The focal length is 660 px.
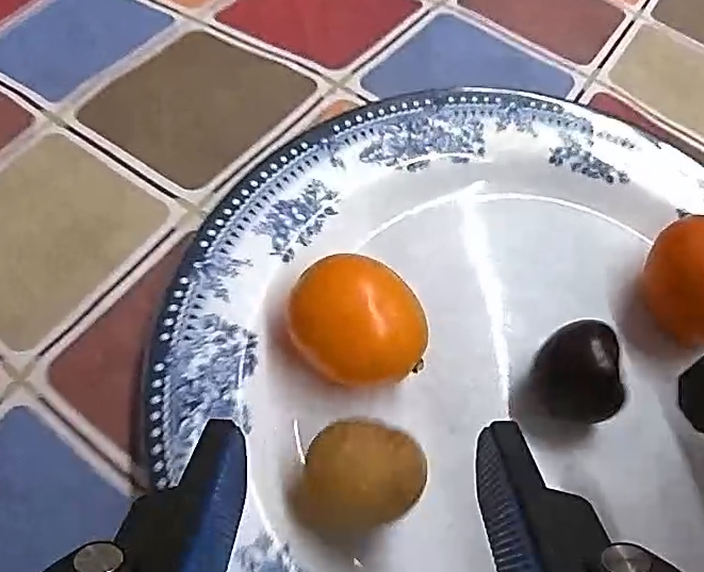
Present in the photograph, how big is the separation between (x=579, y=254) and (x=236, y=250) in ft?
0.352

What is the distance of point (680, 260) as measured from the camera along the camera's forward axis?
0.174 metres

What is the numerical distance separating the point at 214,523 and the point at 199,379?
6.8cm

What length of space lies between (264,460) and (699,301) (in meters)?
0.129

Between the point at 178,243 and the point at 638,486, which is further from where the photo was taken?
the point at 178,243

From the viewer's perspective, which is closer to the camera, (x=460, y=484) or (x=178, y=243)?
(x=460, y=484)

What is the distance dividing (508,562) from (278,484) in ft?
0.231

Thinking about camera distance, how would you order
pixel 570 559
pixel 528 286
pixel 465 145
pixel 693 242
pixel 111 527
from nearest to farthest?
pixel 570 559 → pixel 111 527 → pixel 693 242 → pixel 528 286 → pixel 465 145

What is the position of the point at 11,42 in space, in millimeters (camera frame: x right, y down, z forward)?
(-150, -106, 246)

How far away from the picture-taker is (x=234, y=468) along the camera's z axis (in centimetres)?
11.4

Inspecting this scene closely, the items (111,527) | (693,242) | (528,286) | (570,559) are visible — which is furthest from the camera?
(528,286)

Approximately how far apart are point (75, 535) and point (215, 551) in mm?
74

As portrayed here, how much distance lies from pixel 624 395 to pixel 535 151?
93 mm

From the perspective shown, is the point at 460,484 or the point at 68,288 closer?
the point at 460,484

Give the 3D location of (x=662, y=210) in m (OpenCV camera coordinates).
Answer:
(0.109, -0.026, 0.210)

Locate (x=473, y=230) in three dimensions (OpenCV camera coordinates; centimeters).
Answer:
(3.8, -1.7, 20.3)

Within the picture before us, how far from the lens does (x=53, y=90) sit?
0.758 feet

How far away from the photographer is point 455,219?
20.5 cm

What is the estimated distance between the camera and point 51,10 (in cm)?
25.9

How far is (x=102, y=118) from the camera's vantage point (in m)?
0.224

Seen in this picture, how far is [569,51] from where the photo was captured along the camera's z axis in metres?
0.266

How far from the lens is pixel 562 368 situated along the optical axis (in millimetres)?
164

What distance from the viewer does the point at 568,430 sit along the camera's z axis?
172 mm
